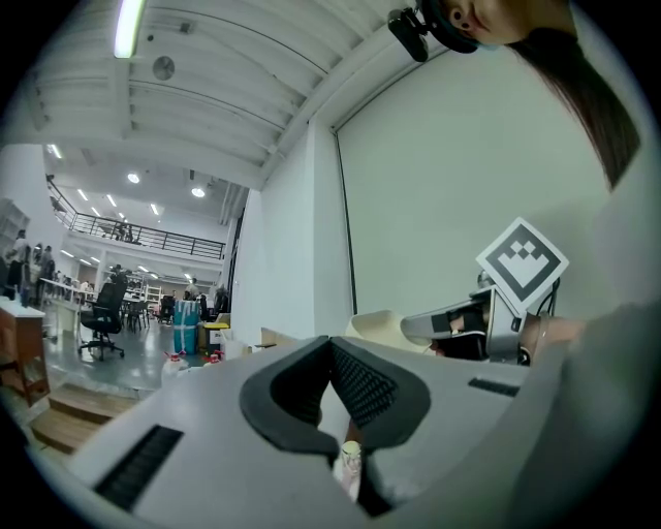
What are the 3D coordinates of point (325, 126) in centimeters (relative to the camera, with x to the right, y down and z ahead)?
(-2.8, -119.0, 111.5)

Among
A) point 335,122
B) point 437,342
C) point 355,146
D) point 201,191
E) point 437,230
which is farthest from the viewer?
point 201,191

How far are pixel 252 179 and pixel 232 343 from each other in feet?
6.44

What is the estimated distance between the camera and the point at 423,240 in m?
0.56

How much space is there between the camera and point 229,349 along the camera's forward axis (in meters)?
1.30

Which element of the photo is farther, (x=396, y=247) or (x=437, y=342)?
(x=396, y=247)

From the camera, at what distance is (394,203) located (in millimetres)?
685

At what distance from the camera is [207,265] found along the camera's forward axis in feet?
16.52

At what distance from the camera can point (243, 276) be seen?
1.86 m

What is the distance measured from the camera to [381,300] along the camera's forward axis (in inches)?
25.70

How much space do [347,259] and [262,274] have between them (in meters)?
0.79

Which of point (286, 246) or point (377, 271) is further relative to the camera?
point (286, 246)

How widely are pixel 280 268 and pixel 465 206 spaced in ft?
3.38

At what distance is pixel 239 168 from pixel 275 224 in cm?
118.3

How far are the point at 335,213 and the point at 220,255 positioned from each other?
629.5 centimetres

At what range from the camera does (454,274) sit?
0.45 m

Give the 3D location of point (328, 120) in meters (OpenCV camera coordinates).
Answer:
(-0.001, -1.284, 1.124)

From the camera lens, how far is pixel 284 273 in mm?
946

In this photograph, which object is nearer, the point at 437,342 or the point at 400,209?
the point at 437,342

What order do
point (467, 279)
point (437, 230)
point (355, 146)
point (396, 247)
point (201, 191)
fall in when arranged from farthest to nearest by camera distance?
point (201, 191) > point (355, 146) > point (396, 247) > point (437, 230) > point (467, 279)

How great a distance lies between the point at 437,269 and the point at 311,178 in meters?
0.79

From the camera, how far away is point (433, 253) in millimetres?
523

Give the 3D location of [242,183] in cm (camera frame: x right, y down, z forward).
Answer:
(-114.4, -103.4, 177.2)
